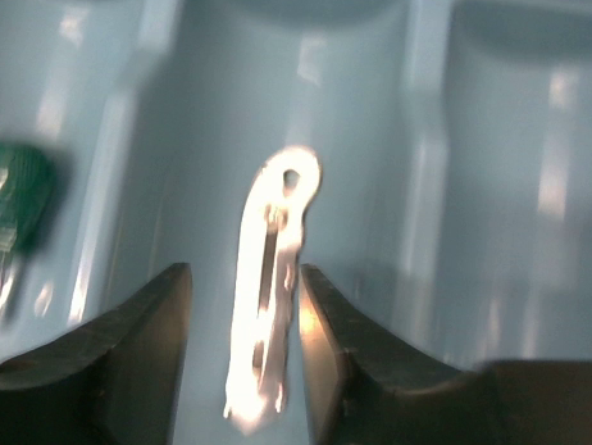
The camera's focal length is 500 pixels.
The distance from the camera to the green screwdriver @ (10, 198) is 23.0 centimetres.
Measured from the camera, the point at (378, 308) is 20.4 centimetres away.
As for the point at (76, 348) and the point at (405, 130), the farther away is the point at (405, 130).
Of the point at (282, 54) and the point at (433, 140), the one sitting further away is the point at (282, 54).
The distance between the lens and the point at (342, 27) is 24.9 centimetres.
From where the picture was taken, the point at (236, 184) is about 25.0 centimetres away.
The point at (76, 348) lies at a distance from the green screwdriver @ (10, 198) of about 18.2 centimetres.
